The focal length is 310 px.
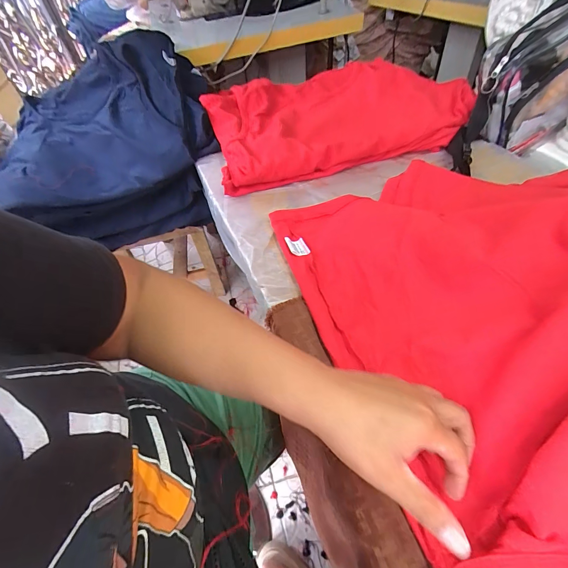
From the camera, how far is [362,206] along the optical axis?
0.450 metres

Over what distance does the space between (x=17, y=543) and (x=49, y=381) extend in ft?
0.229

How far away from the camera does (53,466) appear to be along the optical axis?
14.2 cm

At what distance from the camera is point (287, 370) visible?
0.730ft

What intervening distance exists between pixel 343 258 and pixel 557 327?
21.9cm

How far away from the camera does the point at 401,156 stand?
0.553 metres

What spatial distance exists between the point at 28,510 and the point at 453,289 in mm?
338

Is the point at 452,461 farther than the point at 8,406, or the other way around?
the point at 452,461

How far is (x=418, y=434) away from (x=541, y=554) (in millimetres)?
99

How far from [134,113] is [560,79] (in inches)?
30.21

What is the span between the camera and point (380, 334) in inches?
12.68

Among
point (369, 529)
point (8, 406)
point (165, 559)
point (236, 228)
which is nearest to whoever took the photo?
point (8, 406)

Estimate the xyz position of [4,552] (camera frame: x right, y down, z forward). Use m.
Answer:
(-0.110, 0.106, 0.122)

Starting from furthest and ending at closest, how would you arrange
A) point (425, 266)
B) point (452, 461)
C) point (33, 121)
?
point (33, 121) → point (425, 266) → point (452, 461)

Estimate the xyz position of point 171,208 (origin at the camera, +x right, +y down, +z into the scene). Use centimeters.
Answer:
(-26.5, -17.8, 72.8)

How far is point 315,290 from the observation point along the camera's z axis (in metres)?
0.374

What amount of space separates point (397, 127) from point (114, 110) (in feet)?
1.969

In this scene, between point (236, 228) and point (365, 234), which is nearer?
point (365, 234)

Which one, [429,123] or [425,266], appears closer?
[425,266]

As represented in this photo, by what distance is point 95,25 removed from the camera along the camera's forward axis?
5.690 ft

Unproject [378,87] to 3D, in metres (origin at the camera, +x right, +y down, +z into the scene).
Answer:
(0.206, -0.426, 0.670)

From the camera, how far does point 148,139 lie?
633 mm

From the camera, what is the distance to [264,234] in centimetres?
45.4
